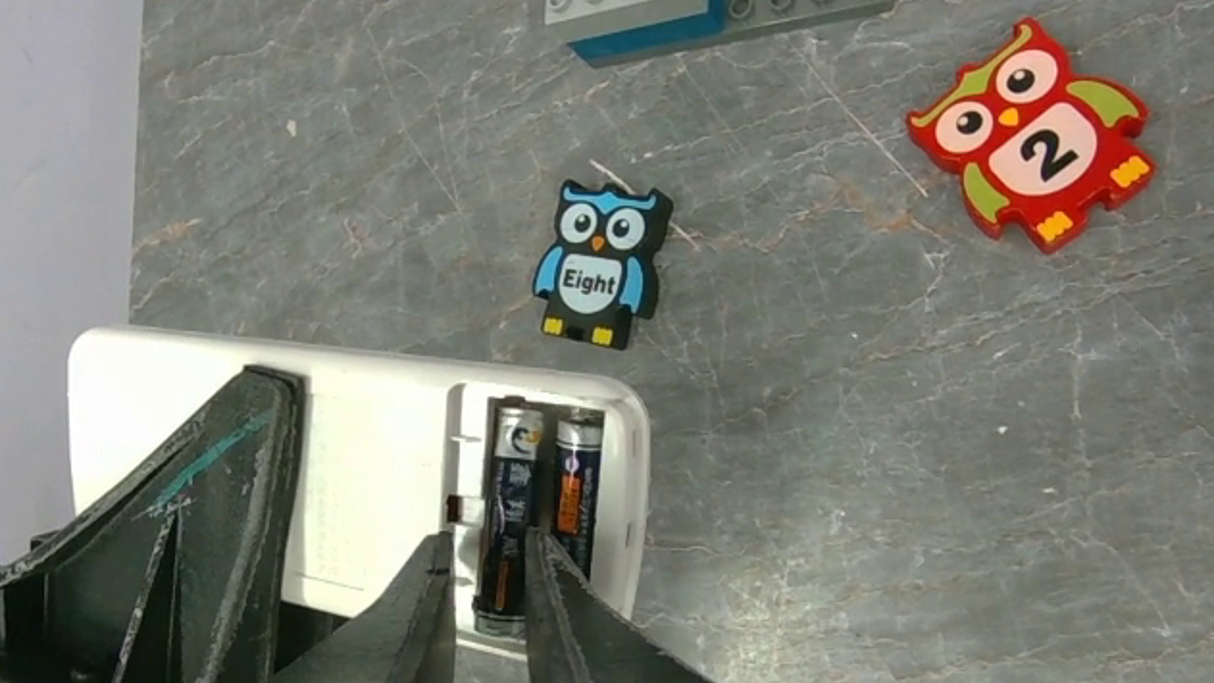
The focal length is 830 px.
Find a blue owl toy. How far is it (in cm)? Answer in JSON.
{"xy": [595, 272], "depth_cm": 36.5}
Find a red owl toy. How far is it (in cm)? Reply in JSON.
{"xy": [1032, 127], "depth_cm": 28.1}
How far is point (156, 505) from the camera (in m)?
0.172
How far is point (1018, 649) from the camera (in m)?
0.298
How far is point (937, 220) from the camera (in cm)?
31.2
